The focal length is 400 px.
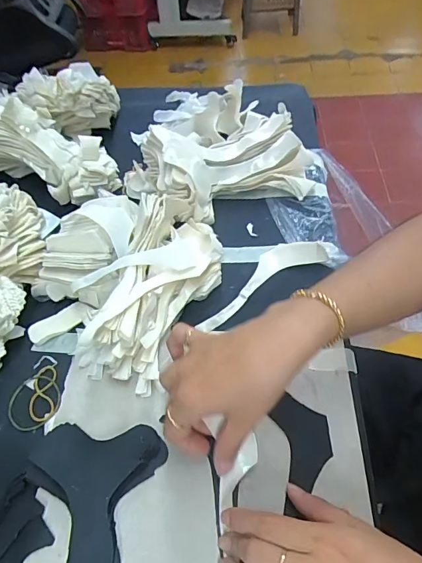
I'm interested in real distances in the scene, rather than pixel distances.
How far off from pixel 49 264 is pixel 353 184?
423 mm

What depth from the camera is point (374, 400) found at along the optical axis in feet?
1.601

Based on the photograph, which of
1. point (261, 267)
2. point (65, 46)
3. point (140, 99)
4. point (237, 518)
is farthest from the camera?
point (65, 46)

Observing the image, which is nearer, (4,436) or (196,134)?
(4,436)

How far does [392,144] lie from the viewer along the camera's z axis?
5.865 feet

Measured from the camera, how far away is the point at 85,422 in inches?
13.73

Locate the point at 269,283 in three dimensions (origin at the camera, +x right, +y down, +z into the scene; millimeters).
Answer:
(64, 3, 441)

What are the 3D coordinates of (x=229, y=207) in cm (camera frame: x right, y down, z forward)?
(2.4, -9.3, 51.9)

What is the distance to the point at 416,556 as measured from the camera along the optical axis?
0.243m

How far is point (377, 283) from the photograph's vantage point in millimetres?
300

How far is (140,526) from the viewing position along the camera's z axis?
0.296m

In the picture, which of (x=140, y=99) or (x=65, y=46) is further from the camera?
(x=65, y=46)

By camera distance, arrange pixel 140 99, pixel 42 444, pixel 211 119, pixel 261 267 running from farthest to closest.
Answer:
pixel 140 99 > pixel 211 119 > pixel 261 267 > pixel 42 444

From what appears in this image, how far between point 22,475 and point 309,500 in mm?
231

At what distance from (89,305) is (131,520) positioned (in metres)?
0.217

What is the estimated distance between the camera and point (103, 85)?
1.877 ft

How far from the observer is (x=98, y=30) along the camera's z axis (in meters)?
2.303

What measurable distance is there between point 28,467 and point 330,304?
0.273 m

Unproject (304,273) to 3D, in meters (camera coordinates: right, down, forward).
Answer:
(0.102, -0.007, 0.443)

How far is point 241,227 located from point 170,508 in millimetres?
320

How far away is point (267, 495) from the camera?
1.033 ft

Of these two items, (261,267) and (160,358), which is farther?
(261,267)

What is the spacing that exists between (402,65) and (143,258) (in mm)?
2426
